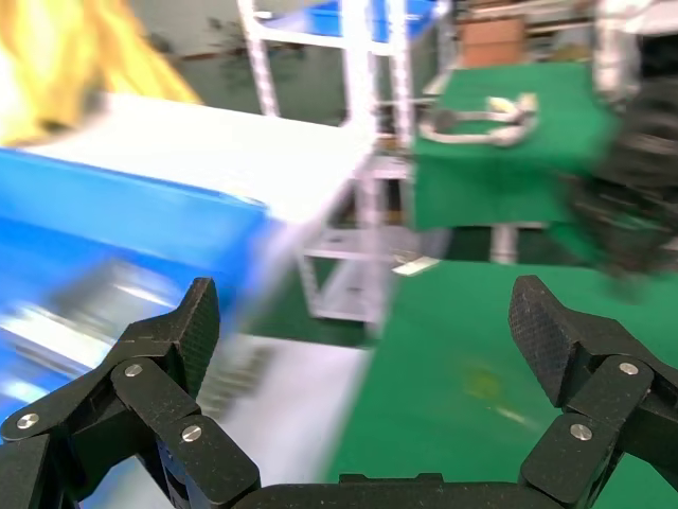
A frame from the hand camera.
How big is the depth gap between the spot at pixel column 47, row 100 and the blurred bin @ column 39, row 233? Answer in a sentence.
The spot at pixel column 47, row 100 sits 15.0 cm further back.
How far into the scene is the spot at pixel column 309, row 386, counting from the camera? Answer in a sentence.
The spot at pixel column 309, row 386 sits about 75.9 cm away.
What's the camera's distance to the spot at pixel column 493, row 173? Tell me briefly.
About 125.4 cm.
